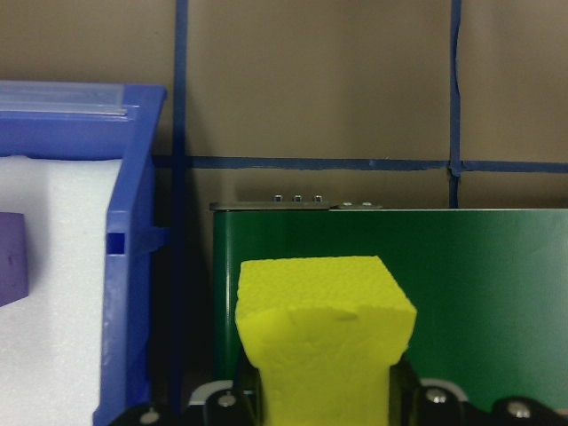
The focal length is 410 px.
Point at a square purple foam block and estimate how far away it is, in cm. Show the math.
Pixel: (12, 226)
Edges: (14, 213), (14, 301)
Apparent size = 301 - 213 = 88 px
Physical size: about 6.0 cm
Depth = focal length * physical size / apparent size = 410 * 6.0 / 88 = 28.0 cm
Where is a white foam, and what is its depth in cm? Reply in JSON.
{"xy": [50, 328], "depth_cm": 29.4}
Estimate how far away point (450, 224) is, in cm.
29.4
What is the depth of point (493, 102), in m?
0.375
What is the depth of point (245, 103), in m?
0.347
